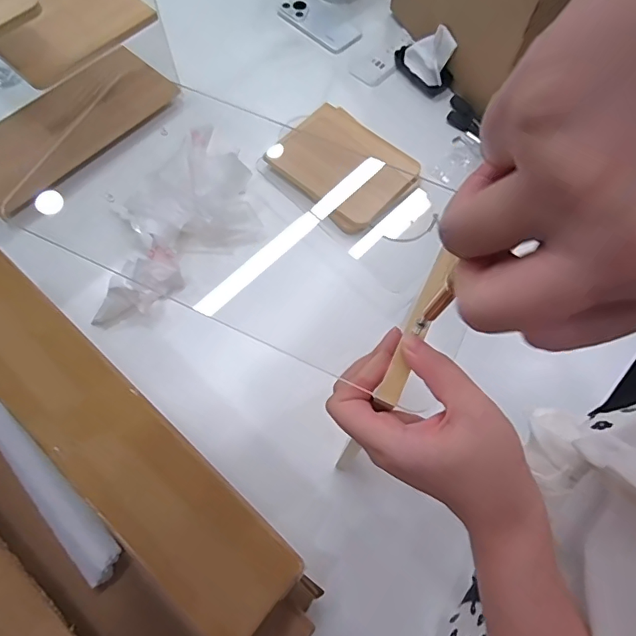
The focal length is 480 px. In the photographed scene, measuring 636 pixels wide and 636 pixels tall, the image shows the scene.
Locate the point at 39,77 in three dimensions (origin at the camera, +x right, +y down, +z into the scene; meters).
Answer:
(-0.353, -0.304, 0.600)

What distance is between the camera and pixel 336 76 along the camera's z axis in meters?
0.81

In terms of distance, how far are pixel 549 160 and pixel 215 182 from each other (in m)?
0.59

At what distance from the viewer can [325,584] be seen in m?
0.51

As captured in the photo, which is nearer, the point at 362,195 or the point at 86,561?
the point at 86,561

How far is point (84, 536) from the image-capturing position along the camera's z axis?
443 mm

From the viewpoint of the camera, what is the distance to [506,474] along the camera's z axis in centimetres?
25.7

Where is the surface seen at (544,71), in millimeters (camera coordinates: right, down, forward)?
(50, -54, 106)

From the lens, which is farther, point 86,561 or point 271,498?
point 271,498

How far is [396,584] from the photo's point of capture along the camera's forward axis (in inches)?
20.31

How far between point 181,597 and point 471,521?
0.766 ft

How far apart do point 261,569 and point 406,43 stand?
2.636 feet

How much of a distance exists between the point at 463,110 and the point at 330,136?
22.0 cm

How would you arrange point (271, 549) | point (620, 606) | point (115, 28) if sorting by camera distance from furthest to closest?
point (115, 28)
point (271, 549)
point (620, 606)

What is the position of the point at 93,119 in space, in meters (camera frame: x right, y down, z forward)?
(-0.334, -0.296, 0.708)

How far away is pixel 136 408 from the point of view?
46.7 cm

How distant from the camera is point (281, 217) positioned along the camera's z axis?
688 millimetres

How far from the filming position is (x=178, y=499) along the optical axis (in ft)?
1.39

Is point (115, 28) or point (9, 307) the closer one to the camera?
point (9, 307)

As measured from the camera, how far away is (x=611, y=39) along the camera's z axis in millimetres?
96

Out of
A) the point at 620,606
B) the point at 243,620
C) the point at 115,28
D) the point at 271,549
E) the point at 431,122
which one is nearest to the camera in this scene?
the point at 620,606

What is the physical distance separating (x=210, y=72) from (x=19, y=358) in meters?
0.56

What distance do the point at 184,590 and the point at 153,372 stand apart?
27.1 cm
